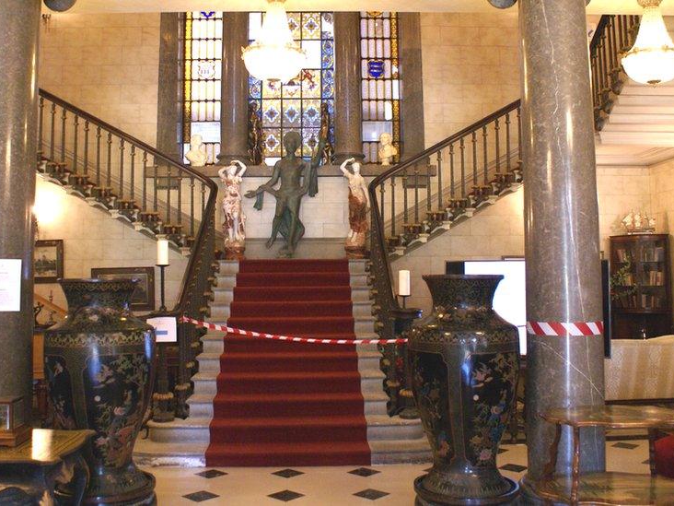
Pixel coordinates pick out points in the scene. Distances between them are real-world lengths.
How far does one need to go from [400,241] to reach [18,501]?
258 inches

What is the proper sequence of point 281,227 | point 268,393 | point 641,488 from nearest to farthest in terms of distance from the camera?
point 641,488
point 268,393
point 281,227

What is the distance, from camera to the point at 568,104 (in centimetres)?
413

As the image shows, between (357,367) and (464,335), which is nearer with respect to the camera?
(464,335)

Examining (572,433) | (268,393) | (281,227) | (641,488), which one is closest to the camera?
(641,488)

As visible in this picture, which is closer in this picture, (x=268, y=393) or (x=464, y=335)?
(x=464, y=335)

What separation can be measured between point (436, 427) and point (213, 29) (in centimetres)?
1025

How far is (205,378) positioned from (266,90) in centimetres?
753

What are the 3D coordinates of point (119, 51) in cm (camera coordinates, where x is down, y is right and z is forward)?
(-348, -376, 1140)

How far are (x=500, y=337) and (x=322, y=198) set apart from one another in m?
6.64

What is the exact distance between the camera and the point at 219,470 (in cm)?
502

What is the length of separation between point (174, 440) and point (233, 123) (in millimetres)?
6969

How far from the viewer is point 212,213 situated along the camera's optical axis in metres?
7.51

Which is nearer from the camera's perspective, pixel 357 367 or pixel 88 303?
pixel 88 303

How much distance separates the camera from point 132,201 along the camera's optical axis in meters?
8.57

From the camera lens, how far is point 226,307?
740 centimetres

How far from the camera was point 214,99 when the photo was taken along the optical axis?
12214 mm

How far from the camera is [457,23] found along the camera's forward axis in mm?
11732

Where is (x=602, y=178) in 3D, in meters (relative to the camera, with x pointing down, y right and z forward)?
(-1.23, 4.37, 11.00)

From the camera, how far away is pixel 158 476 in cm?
488

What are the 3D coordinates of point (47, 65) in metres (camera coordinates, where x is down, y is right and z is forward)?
(-3.20, -4.96, 11.28)

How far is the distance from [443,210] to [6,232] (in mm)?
5983

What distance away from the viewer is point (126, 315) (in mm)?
4111
